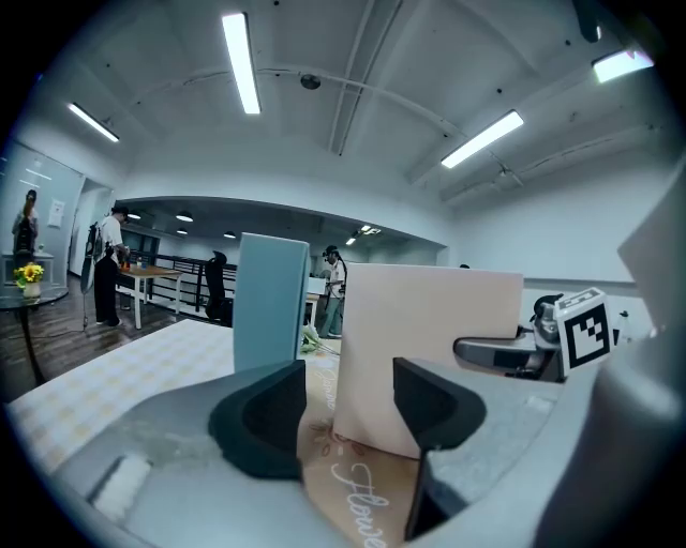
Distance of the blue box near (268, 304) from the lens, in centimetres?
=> 12.6 cm
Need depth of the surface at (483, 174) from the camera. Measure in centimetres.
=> 202.7 cm
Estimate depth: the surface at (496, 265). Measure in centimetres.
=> 217.3 cm
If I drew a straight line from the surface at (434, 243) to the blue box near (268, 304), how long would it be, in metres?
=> 3.661 m
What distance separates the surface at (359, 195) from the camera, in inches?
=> 106.6 in
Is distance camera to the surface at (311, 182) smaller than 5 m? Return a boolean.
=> true
